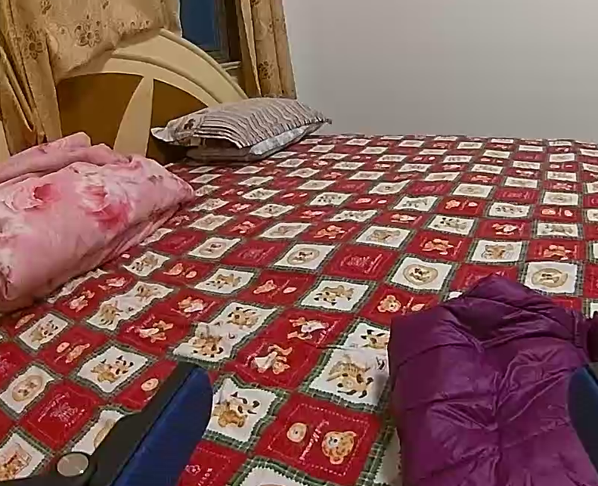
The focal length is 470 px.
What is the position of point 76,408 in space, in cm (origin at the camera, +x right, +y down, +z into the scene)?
(-25.6, 18.1, 45.7)

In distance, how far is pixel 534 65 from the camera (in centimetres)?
191.8

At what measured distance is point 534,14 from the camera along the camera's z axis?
182.1 cm

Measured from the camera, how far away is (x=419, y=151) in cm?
133.3

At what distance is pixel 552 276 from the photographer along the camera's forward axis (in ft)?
1.894

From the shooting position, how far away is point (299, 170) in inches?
50.57

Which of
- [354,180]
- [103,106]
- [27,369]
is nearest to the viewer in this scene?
[27,369]

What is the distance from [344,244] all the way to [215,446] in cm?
44.4

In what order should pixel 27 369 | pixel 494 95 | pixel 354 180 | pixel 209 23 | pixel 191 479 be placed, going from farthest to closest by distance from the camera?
pixel 494 95
pixel 209 23
pixel 354 180
pixel 27 369
pixel 191 479

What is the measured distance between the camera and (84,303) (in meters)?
0.690

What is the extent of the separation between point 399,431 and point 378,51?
2224 mm

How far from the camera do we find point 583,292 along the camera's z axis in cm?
52.4

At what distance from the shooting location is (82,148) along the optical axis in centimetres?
105.3

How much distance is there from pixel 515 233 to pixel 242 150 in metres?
0.918

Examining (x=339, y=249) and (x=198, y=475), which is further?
(x=339, y=249)

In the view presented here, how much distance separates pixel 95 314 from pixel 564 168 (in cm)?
109.8

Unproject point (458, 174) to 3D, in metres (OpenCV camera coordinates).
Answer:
(0.375, -0.162, 1.048)

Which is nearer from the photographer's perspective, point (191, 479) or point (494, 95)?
point (191, 479)

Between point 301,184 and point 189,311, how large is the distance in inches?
23.25

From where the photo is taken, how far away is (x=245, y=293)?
2.218 feet

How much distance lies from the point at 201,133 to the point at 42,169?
58.3 cm

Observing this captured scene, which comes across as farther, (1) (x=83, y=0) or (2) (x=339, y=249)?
(1) (x=83, y=0)

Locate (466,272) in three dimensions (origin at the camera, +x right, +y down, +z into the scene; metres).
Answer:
(0.239, 0.043, 0.637)
